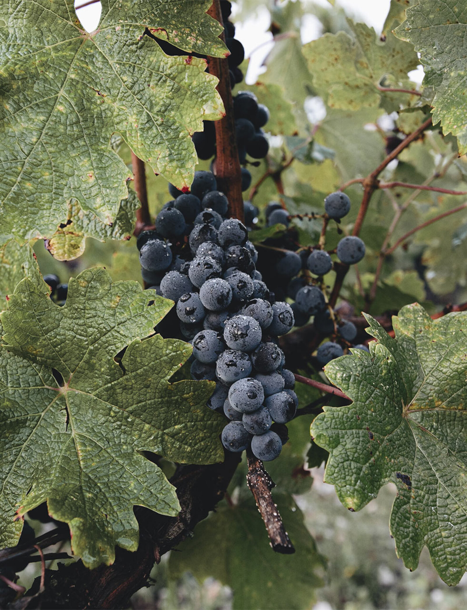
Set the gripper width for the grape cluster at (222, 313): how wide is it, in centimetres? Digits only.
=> 4.9
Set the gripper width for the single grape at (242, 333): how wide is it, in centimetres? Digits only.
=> 1.4
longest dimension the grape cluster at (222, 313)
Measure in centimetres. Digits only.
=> 11.0
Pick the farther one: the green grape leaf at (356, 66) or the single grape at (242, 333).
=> green grape leaf
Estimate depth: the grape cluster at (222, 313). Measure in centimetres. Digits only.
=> 25.4
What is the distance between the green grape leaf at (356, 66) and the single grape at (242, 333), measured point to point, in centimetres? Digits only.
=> 20.3
